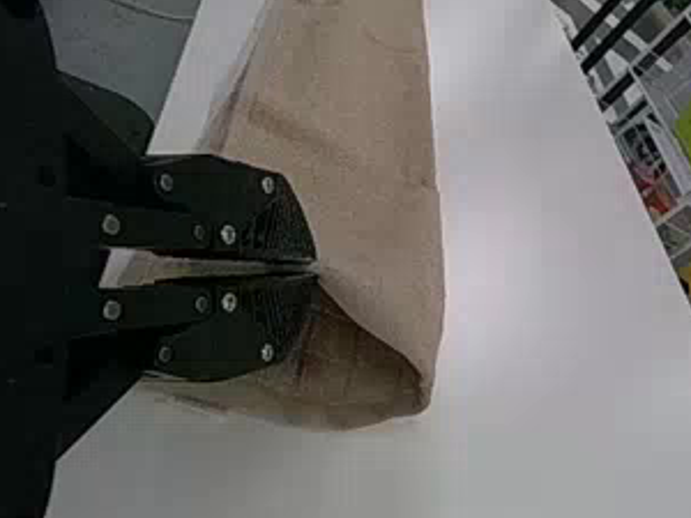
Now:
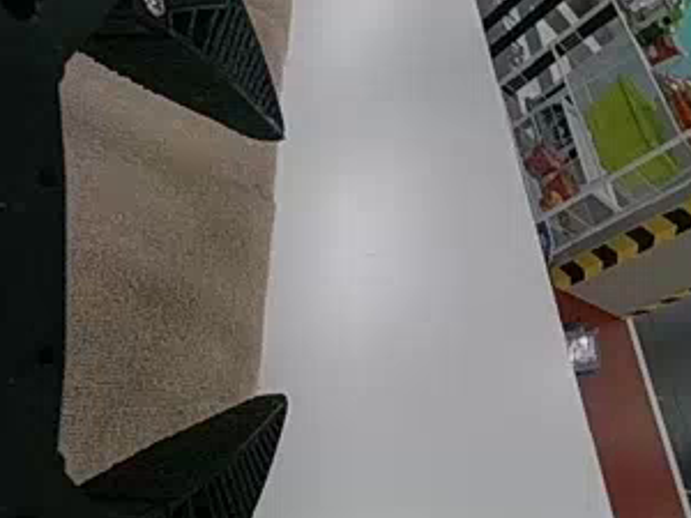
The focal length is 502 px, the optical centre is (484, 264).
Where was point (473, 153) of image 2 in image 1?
[595, 168]
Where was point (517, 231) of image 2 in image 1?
[645, 232]
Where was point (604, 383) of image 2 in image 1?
out of view
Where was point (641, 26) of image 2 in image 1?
out of view
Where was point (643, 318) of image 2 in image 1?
out of view
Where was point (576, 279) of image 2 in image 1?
hidden
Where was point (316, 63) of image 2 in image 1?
[467, 108]
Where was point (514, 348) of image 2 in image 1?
[665, 333]
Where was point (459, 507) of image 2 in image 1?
[651, 461]
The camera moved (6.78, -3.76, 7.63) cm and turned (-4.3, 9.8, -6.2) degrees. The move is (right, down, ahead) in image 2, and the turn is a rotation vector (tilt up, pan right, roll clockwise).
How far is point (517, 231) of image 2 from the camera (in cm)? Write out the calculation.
In image 1: (645, 232)
Lens distortion: small
Without the rotation = (645, 232) rotated by (4.3, -9.8, 6.2) degrees = (560, 208)
Disparity in x = 560 - 517 = 43 px
Pixels from centre = 560 - 484 = 76 px
Depth = (focal length * move right - pixels from centre * move ahead) / disparity = (502 * 6.78 - 76 * 7.63) / 43 = (3403.56 - 579.88) / 43 = 2823.68 / 43 = 65.7 cm
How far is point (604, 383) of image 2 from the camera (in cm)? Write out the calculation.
In image 1: out of view, so can't triangulate
Depth: about 252.8 cm
